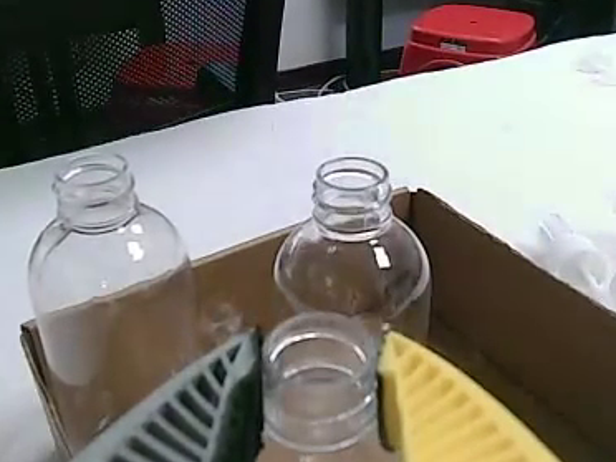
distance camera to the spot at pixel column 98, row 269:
190 millimeters.
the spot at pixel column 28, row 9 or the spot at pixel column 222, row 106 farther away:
The spot at pixel column 222, row 106.
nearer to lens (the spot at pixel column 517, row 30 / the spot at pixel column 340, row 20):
The spot at pixel column 517, row 30.
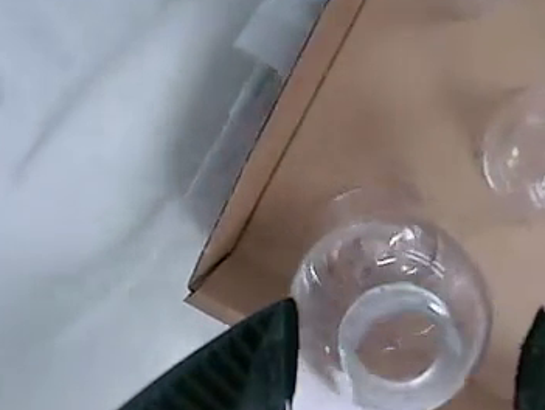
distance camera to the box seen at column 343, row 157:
212 millimeters.
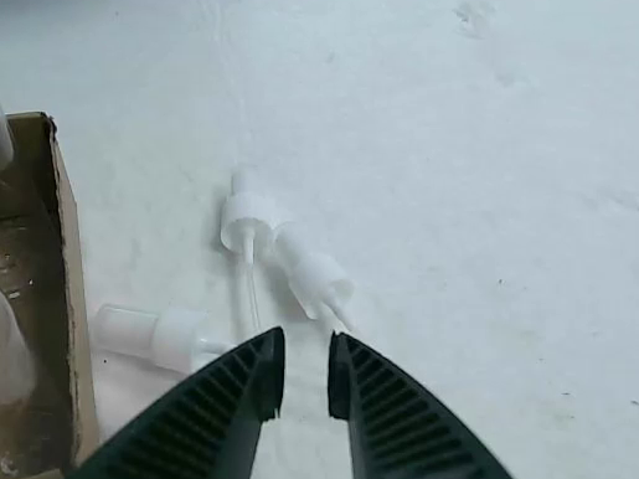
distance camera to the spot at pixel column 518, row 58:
395 millimeters.
